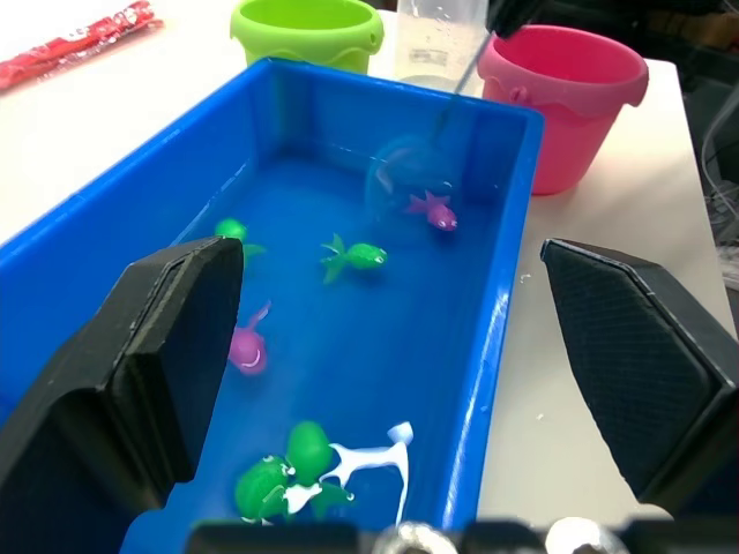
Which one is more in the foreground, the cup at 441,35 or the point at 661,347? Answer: Looks like the point at 661,347.
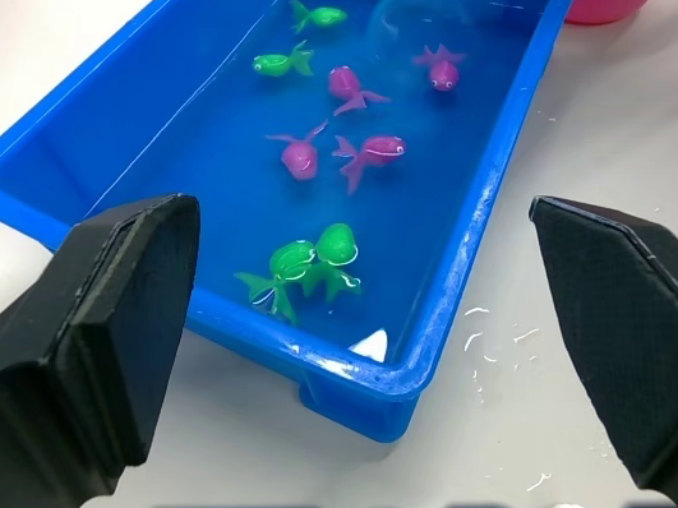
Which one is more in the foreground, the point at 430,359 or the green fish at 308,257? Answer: Looks like the point at 430,359.
